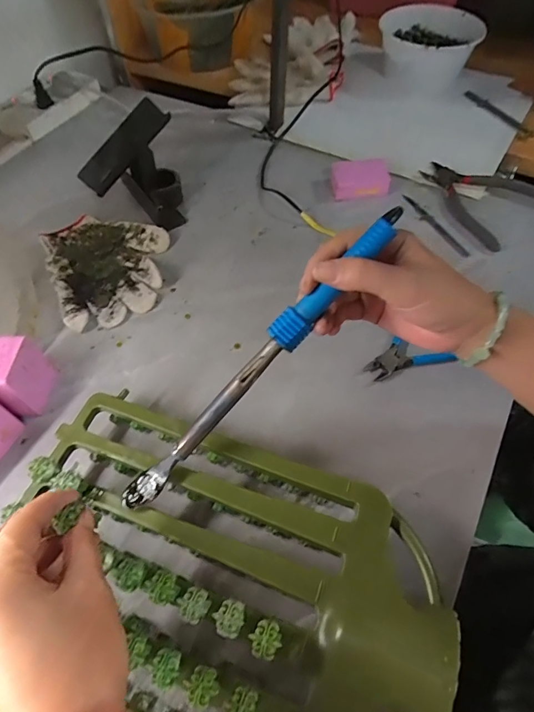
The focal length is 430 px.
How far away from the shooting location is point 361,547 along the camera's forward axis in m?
0.306

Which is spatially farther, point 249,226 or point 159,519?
point 249,226

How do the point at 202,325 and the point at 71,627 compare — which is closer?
the point at 71,627

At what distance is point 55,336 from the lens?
1.609 feet

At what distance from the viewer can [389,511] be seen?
1.054 ft

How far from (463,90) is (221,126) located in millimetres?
417

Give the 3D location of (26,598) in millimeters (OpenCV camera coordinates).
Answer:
(-111, 112, 198)

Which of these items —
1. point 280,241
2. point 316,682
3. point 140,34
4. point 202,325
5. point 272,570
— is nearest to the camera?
point 316,682

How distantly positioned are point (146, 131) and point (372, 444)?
1.563 feet

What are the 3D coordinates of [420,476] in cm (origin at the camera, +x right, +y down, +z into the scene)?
(14.0, 11.0, 38.9)

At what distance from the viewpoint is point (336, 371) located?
1.448ft

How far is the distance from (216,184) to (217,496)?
0.493 meters

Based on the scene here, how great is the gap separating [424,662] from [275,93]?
0.756 metres

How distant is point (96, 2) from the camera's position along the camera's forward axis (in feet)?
2.633

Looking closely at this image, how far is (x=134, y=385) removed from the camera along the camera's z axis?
45.2cm

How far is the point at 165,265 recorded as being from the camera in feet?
1.803

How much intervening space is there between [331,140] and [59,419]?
687 millimetres

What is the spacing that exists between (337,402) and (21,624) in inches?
12.12

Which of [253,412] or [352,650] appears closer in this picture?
[352,650]

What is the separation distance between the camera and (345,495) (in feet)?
1.077

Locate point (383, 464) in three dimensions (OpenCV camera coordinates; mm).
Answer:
(109, 101, 397)

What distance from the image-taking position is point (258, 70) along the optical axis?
776 millimetres

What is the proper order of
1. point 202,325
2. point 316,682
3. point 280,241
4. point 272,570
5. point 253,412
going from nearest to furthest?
point 316,682 → point 272,570 → point 253,412 → point 202,325 → point 280,241
